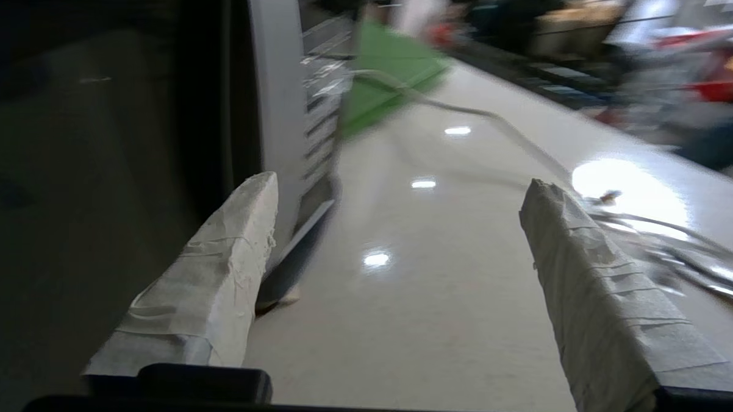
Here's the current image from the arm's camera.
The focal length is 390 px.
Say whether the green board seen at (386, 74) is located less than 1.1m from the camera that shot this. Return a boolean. True
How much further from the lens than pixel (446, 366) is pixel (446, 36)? 0.900m
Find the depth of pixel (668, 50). 1.050m
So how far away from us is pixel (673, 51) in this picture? 1.054m
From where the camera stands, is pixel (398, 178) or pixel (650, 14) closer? Pixel (398, 178)
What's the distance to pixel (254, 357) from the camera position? 0.292m
